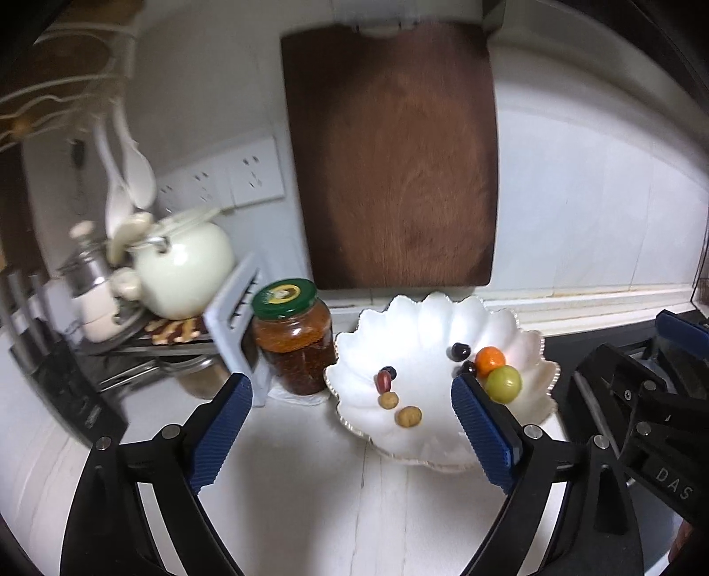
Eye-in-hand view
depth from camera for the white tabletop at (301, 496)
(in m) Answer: 0.236
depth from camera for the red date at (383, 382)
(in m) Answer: 0.337
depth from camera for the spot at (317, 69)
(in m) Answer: 0.243
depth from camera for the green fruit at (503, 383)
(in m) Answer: 0.275
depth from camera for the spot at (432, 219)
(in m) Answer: 0.335
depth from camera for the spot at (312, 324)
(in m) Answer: 0.314
